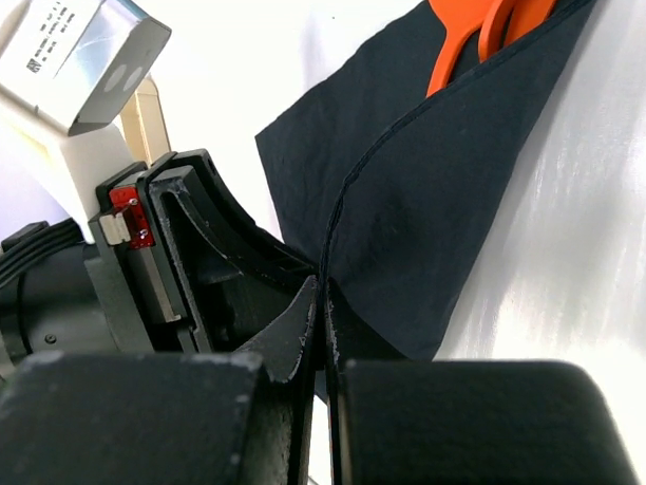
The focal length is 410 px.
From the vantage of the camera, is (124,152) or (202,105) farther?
(202,105)

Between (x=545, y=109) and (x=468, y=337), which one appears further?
(x=468, y=337)

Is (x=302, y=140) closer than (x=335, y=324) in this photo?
No

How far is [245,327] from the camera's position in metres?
0.159

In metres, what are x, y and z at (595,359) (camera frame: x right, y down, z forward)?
(0.100, 0.043, 0.149)

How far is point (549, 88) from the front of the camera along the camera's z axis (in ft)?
0.475

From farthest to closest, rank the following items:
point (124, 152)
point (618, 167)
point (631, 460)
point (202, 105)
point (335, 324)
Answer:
point (202, 105), point (124, 152), point (618, 167), point (335, 324), point (631, 460)

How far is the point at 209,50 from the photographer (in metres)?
0.305

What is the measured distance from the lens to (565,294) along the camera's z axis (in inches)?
6.04

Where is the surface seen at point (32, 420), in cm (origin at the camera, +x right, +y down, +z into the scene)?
(-2.2, 1.4, 3.2)

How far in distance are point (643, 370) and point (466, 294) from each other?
0.067 m

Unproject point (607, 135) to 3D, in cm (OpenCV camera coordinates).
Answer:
(9.6, -3.6, 13.6)

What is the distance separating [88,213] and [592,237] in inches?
6.59

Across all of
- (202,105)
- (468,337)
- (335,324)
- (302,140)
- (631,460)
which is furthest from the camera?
(202,105)

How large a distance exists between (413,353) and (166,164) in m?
0.140

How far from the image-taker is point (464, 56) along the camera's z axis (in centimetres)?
16.7

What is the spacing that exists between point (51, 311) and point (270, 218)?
0.156 metres

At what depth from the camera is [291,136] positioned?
251mm

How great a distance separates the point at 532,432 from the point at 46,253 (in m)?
0.162

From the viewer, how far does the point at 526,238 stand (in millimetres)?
161

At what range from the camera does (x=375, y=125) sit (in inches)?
8.08

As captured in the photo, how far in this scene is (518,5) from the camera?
0.148 metres

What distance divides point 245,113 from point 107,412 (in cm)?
27.4
